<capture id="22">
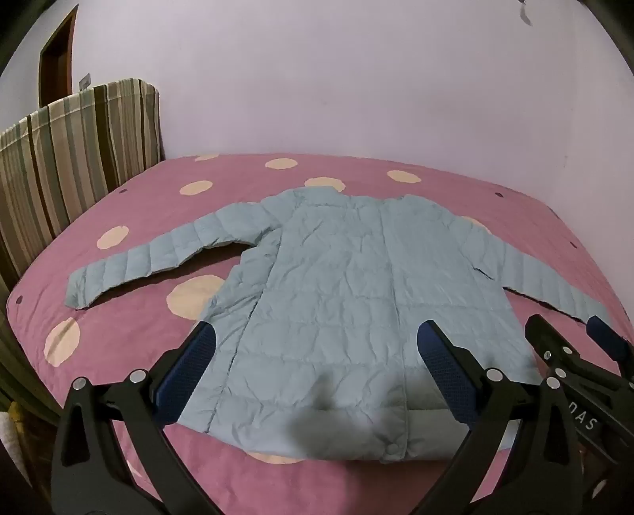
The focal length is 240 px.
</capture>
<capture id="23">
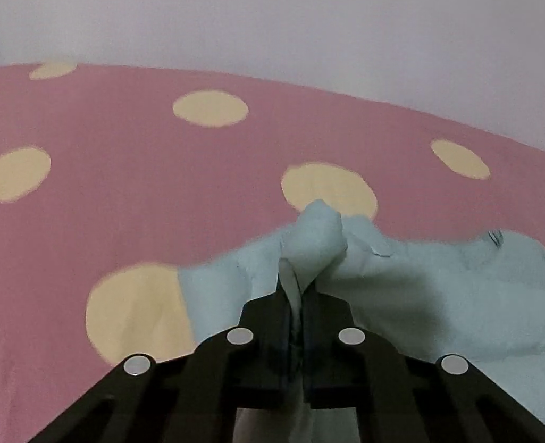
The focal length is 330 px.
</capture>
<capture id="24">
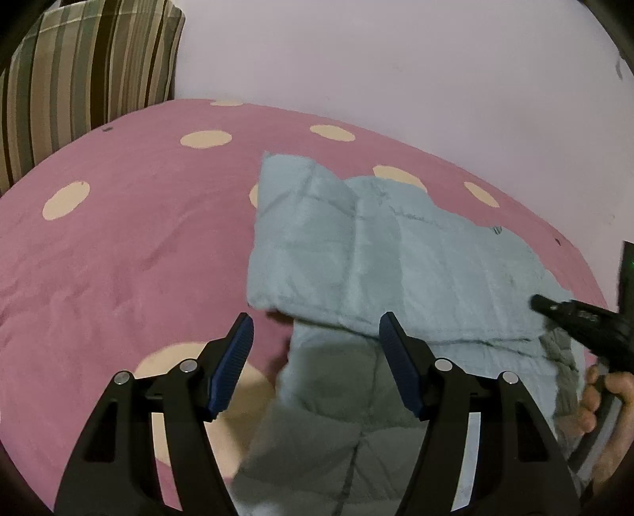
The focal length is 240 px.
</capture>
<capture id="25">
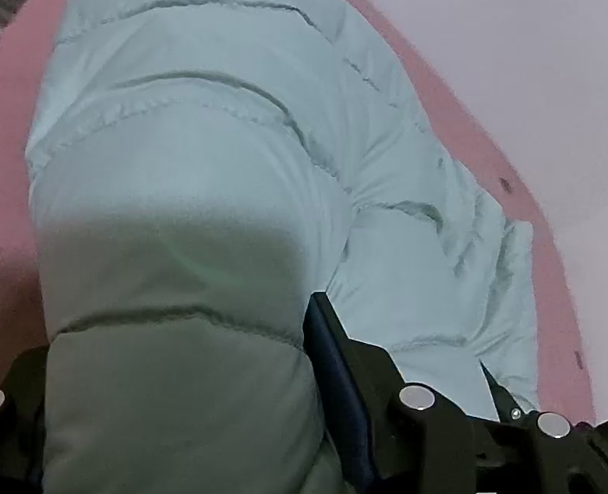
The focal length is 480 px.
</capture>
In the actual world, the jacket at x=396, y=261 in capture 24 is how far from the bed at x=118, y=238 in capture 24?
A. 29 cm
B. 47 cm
A
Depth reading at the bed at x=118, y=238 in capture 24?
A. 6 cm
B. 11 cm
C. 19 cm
C
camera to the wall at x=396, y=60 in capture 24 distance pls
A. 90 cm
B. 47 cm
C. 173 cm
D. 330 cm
B
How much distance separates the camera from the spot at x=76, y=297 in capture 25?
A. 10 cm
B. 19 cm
A
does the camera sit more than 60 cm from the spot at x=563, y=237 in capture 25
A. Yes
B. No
A
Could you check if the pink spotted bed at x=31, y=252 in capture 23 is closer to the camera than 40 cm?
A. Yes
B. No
A
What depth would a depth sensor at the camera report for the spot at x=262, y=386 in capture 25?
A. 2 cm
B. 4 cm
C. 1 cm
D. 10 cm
D
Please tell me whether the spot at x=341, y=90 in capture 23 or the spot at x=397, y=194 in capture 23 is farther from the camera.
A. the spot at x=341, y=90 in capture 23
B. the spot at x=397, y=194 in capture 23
A
